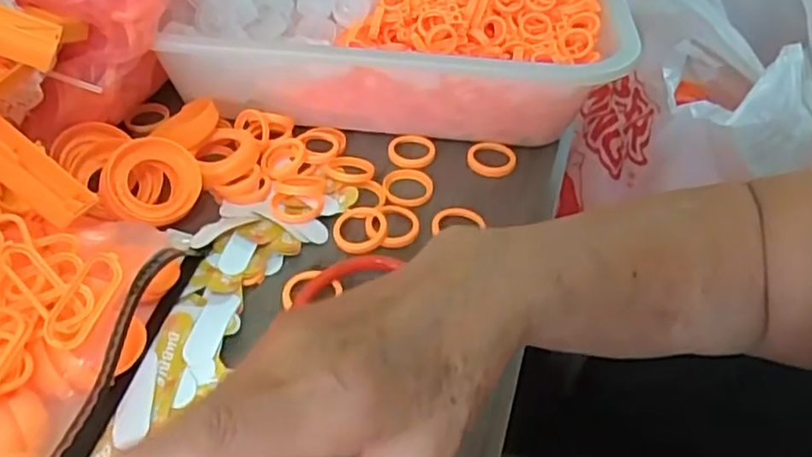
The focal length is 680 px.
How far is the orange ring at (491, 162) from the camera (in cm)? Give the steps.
Edge pixels: (466, 160), (517, 160)
Actual span ≈ 3.8 cm
Span in the image = 517 - 466 = 51 px
Depth = focal length × actual span / span in the image = 680 × 3.8 / 51 = 50.7 cm
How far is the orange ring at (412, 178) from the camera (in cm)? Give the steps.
Edge pixels: (382, 184), (433, 184)
Actual span ≈ 3.6 cm
Span in the image = 433 - 382 = 51 px
Depth = focal length × actual span / span in the image = 680 × 3.6 / 51 = 48.0 cm
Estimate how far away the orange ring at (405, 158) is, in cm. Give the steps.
Edge pixels: (387, 151), (435, 151)
Actual span ≈ 3.7 cm
Span in the image = 435 - 387 = 48 px
Depth = focal length × actual span / span in the image = 680 × 3.7 / 48 = 52.4 cm
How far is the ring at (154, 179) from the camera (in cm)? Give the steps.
Edge pixels: (99, 181), (202, 181)
Actual span ≈ 6.7 cm
Span in the image = 202 - 99 = 103 px
Depth = focal length × actual span / span in the image = 680 × 6.7 / 103 = 44.2 cm
